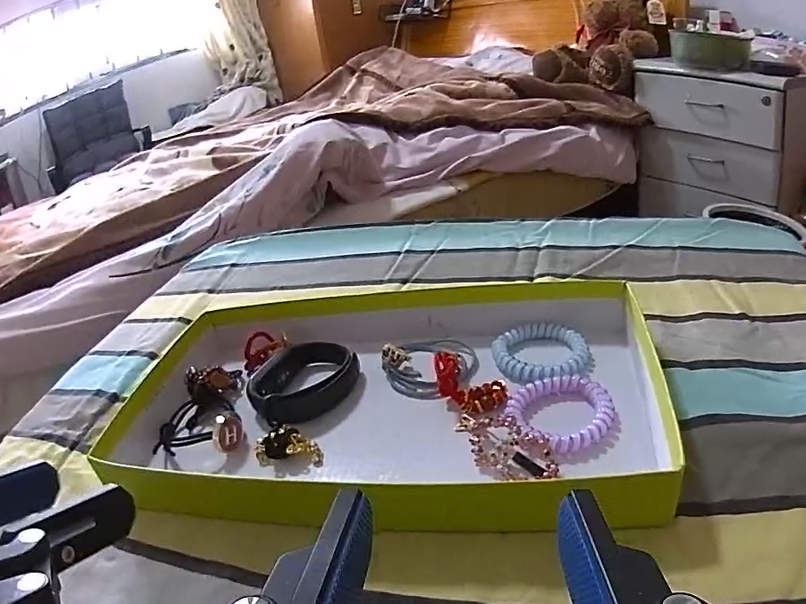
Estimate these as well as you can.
Q1. How far apart are the lime-green tray at x=398, y=447 and the black wristband at x=294, y=407 in real space, point to point? [metres] Leave out the unit.
A1. 0.061

Q2. is the black wristband thinner than 0.04 m across
A2. no

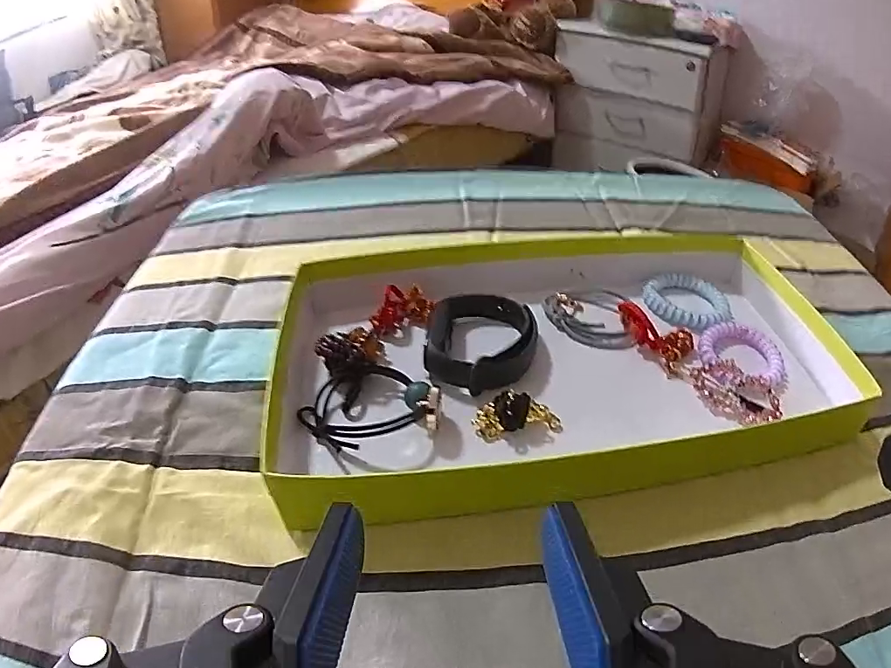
Q3. How far apart are the lime-green tray at x=514, y=481 and the white nightstand at x=639, y=94 in real space, point to point? [metres] Leave out the unit.
A3. 1.262

